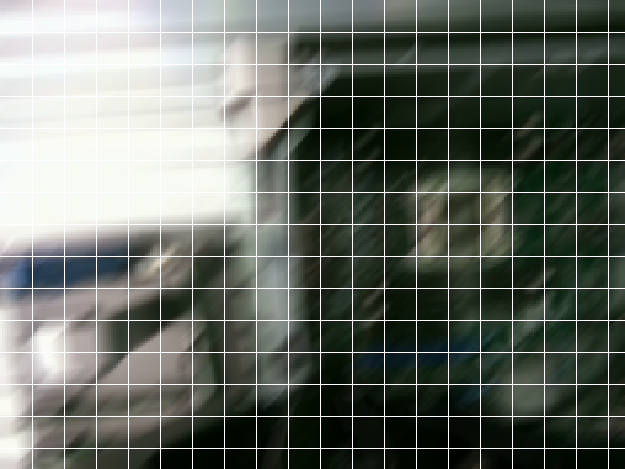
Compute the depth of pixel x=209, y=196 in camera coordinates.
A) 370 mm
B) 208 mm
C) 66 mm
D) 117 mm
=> A
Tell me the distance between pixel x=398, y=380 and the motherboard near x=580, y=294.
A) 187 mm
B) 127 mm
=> A
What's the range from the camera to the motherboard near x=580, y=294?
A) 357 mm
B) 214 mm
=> A
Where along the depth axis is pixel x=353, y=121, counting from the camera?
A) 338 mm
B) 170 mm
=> A
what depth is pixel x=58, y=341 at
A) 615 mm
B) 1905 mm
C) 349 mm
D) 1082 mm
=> C
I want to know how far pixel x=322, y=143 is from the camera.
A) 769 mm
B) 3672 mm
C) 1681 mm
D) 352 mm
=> D
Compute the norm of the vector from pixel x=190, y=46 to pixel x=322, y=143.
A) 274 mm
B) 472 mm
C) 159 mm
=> C
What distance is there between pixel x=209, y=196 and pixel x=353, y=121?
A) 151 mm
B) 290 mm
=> A
